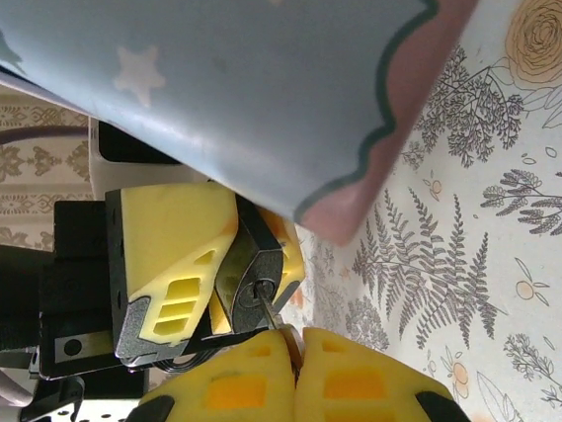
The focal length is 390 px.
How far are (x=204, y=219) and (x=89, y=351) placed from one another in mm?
87

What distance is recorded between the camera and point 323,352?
0.255 feet

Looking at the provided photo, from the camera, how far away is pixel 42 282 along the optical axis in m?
0.146

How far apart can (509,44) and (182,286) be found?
16.5cm

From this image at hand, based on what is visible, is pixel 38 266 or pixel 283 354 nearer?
pixel 283 354

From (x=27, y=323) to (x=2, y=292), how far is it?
20 millimetres

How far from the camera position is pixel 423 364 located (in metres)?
0.234

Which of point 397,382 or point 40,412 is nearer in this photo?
point 397,382

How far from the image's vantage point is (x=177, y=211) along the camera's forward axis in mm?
109

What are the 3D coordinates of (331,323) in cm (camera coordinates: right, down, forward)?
(5.0, 11.2, 38.5)

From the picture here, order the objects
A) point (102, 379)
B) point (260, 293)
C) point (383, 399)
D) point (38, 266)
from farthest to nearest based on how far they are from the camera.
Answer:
point (102, 379) > point (38, 266) > point (260, 293) > point (383, 399)

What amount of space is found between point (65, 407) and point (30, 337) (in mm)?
67

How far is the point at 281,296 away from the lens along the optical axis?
136 mm

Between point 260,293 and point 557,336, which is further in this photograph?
point 557,336

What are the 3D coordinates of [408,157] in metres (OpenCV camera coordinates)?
(0.080, -0.034, 0.241)

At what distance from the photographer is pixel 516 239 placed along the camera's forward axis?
163mm

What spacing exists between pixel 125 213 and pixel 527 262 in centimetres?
15.6

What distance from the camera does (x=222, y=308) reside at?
12.3cm

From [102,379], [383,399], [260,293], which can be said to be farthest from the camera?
[102,379]

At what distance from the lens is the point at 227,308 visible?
120 mm

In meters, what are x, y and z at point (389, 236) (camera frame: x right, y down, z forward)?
(0.076, 0.018, 0.267)

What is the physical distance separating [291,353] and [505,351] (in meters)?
0.141

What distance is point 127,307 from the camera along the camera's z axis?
10.7 cm
